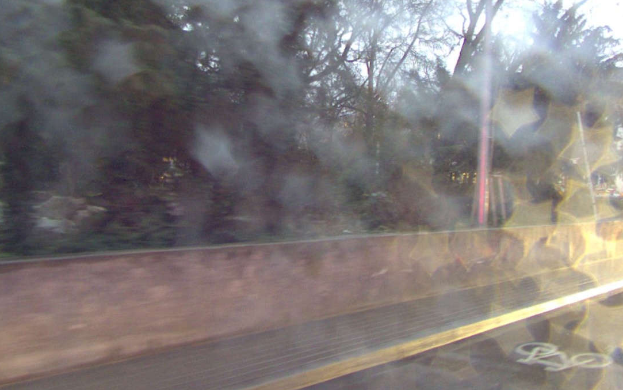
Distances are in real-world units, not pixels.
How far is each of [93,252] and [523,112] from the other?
598 inches

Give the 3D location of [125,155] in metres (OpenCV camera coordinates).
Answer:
(-2.04, -0.41, 6.05)

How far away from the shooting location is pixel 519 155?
17.3m

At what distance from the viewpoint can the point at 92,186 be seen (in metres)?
5.88

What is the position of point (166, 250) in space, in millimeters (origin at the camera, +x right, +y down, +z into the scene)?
(-1597, 588, 6128)

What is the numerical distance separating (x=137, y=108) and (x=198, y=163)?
0.98m

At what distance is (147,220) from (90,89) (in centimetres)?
145

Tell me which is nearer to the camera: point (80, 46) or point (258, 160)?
point (80, 46)

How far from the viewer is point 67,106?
6.67m

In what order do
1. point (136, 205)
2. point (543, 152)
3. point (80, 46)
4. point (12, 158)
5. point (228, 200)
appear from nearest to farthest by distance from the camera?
point (80, 46)
point (136, 205)
point (228, 200)
point (12, 158)
point (543, 152)

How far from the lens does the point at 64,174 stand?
19.4ft

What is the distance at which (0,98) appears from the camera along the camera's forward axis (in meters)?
5.97

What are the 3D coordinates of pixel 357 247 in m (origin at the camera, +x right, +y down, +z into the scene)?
(0.49, 0.56, 6.49)

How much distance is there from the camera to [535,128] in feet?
59.2

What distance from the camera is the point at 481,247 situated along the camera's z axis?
336 inches

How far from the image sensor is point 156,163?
6.18 meters

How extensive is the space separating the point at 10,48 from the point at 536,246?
329 inches

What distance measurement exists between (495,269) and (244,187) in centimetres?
416

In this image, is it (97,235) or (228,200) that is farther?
(228,200)

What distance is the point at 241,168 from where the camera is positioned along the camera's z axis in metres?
6.83

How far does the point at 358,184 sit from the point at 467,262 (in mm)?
6242

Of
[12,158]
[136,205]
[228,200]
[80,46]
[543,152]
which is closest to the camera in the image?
[80,46]

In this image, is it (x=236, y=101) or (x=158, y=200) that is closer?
(x=158, y=200)
